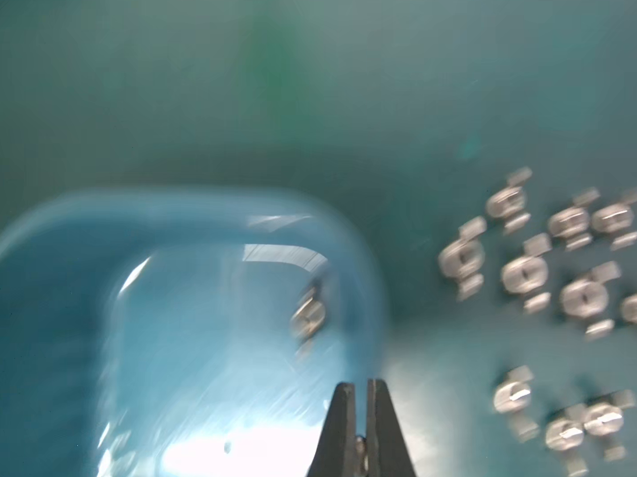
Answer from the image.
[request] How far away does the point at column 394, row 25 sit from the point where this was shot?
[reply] The point at column 394, row 25 has a depth from the camera of 21.7 cm.
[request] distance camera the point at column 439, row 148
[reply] Measured from the camera, the point at column 439, row 148 is 20.0 cm away.
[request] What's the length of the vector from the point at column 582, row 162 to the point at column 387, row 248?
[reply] Taking depth into account, the point at column 582, row 162 and the point at column 387, row 248 are 14.7 cm apart.
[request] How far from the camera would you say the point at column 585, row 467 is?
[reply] The point at column 585, row 467 sits 17.0 cm from the camera.
